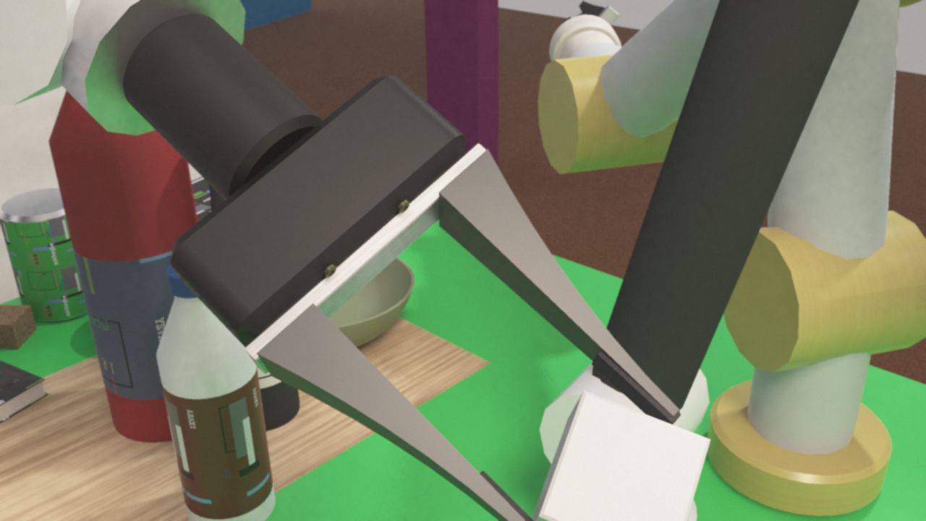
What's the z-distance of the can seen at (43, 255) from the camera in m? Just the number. 0.831
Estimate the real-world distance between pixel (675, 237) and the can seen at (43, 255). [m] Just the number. 0.612
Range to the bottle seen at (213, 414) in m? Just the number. 0.567
